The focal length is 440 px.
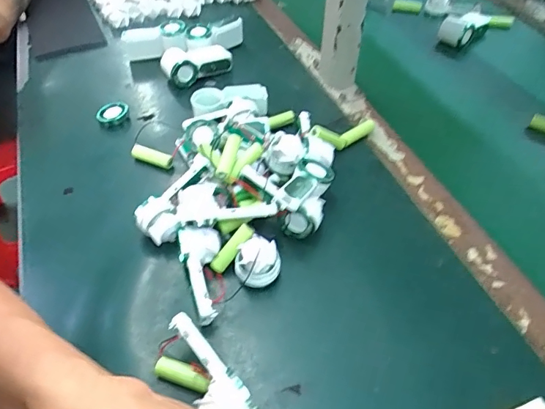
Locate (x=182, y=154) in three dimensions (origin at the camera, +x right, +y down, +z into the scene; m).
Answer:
(-0.113, -0.063, 0.558)

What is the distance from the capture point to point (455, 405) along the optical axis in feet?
1.125

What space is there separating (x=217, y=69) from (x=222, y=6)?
0.291 meters

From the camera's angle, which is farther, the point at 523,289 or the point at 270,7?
the point at 270,7

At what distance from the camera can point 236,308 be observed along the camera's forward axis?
15.91 inches

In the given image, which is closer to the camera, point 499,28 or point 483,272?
point 483,272

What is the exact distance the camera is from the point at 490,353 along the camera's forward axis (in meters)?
0.375

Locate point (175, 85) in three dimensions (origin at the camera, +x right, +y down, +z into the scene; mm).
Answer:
(-145, -178, 664)

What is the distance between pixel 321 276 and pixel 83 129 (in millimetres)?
393

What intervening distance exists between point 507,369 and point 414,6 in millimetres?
721

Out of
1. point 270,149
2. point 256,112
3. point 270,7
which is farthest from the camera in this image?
point 270,7

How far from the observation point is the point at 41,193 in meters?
0.547

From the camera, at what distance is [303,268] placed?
446 mm

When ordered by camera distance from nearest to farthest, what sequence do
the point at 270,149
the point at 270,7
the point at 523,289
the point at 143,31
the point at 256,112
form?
the point at 523,289, the point at 270,149, the point at 256,112, the point at 143,31, the point at 270,7

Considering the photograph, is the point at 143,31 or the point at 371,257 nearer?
the point at 371,257

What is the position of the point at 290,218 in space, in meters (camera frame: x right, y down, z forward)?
(0.018, 0.014, 0.446)

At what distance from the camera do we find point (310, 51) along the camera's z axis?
2.440 feet

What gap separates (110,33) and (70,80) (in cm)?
15.2

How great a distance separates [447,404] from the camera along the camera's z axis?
13.52 inches

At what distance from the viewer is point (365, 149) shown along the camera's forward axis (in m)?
0.565

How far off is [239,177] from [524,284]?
0.291m

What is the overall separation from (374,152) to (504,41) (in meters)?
0.412

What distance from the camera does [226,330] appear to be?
1.275ft
